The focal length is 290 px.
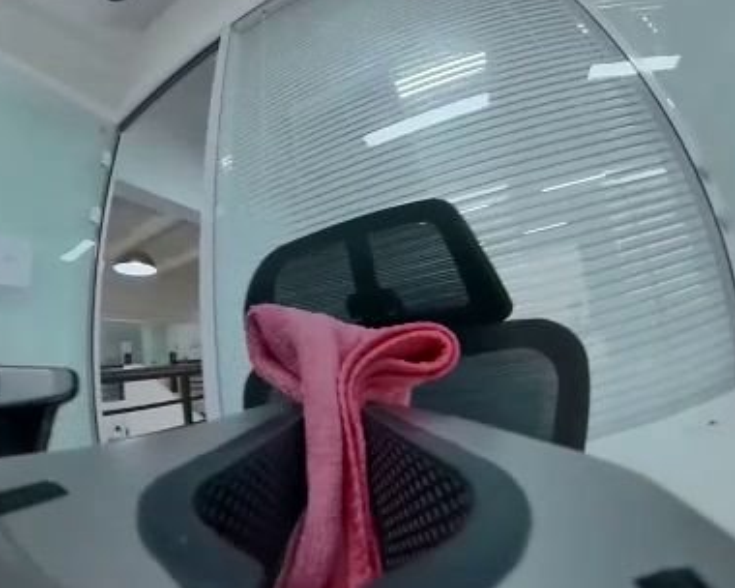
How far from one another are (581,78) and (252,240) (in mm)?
807

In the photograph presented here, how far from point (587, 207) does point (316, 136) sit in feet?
1.939

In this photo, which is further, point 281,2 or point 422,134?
point 281,2

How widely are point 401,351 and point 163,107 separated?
5.616ft

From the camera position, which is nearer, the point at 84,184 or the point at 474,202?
the point at 474,202

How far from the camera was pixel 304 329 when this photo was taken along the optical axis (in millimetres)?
102

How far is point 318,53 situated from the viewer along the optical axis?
26.26 inches

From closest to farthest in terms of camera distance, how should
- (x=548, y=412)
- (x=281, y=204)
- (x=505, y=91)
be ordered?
(x=548, y=412)
(x=505, y=91)
(x=281, y=204)

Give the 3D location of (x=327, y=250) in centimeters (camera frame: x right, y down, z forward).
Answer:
(-5.5, -6.0, 39.9)

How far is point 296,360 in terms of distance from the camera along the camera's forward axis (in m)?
0.102

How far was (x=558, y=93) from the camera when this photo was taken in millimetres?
438

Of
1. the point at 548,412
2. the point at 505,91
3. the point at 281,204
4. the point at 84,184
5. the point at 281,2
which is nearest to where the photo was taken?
the point at 548,412

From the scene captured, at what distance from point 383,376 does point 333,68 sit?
0.829 metres

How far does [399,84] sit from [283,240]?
0.451 metres

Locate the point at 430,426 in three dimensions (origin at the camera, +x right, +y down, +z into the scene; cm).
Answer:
(2.0, 4.1, 8.7)

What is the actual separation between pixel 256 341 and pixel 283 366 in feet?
0.051

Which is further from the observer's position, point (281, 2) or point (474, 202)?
point (281, 2)

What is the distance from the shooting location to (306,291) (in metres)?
0.404

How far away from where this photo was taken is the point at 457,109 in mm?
513

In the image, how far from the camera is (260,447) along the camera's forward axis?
74mm

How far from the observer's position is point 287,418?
0.305 ft

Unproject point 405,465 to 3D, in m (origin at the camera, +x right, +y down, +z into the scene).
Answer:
(0.012, 0.051, 0.082)

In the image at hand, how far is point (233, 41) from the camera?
836 millimetres
